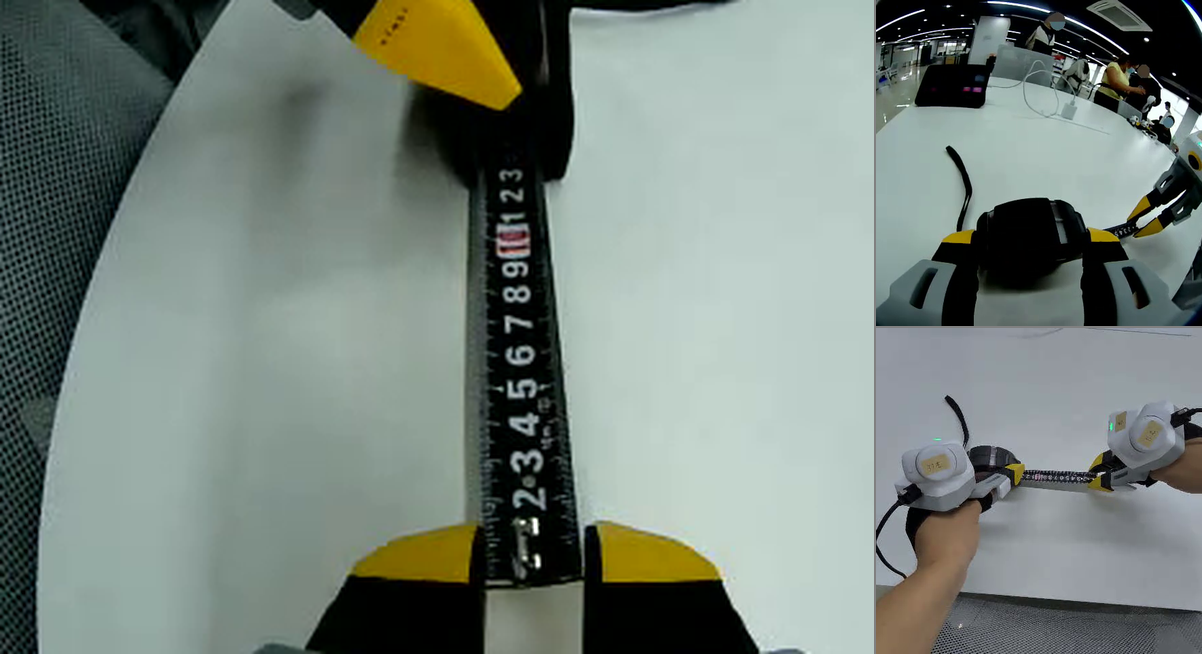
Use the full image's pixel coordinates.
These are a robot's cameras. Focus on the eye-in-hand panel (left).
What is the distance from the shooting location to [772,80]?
0.643 ft

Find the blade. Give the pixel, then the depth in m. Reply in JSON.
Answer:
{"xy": [519, 347], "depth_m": 0.132}

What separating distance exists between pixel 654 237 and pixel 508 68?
0.08 m

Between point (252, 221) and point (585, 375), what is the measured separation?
0.15m

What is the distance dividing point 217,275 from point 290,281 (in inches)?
1.43

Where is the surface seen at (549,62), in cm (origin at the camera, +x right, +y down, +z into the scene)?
(3.4, -8.4, 15.5)

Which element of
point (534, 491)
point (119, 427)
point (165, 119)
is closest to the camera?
point (534, 491)

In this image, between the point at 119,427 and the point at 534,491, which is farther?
the point at 119,427

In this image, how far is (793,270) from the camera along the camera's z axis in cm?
15.9

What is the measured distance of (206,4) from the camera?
3.781ft

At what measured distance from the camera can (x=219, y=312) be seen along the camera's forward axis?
0.20 meters

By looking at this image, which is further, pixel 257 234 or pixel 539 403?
pixel 257 234

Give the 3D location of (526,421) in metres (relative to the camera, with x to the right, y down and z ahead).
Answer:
(0.020, 0.022, 0.123)

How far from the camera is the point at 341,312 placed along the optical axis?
188 millimetres

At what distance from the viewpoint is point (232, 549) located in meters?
0.16

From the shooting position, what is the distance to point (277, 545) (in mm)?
157

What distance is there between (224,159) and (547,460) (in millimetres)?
205

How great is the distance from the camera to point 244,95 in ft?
0.85
